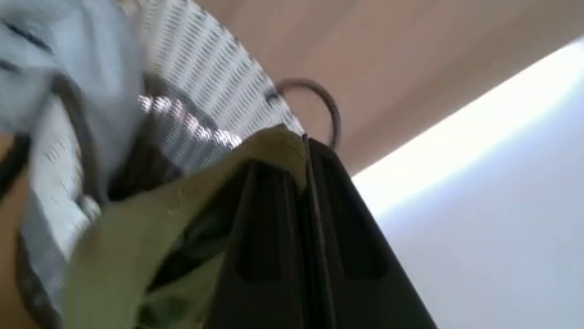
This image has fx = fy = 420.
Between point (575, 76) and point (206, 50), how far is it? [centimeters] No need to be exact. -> 59 cm
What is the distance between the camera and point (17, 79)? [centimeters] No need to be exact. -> Depth: 39 cm.
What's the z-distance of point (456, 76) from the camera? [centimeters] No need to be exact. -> Maybe 84 cm.
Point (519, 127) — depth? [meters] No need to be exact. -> Roughly 0.74 m.
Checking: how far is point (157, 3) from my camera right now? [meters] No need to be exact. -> I'd estimate 0.59 m.
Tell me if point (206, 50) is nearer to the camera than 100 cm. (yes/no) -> yes
